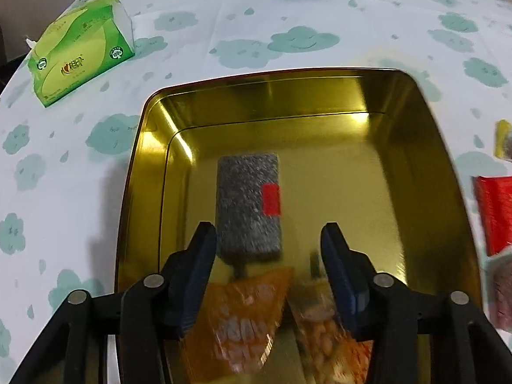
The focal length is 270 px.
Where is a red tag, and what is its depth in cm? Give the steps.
Position in the image: (272, 200)
Endpoints: (270, 183), (271, 216)
Size in the image = √((271 - 270)² + (216 - 183)²) = 33 px
Actual size ≈ 1.8 cm
Distance from the camera = focal length × actual size / size in the image = 270 × 1.8 / 33 = 14.7 cm
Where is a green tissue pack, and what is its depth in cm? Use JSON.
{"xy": [80, 56], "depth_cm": 22.0}
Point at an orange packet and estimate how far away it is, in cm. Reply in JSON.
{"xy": [242, 322], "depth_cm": 10.9}
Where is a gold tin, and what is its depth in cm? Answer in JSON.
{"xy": [437, 143], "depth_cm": 13.2}
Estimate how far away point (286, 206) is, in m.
0.170
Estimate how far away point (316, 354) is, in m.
0.113
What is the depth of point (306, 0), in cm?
28.4
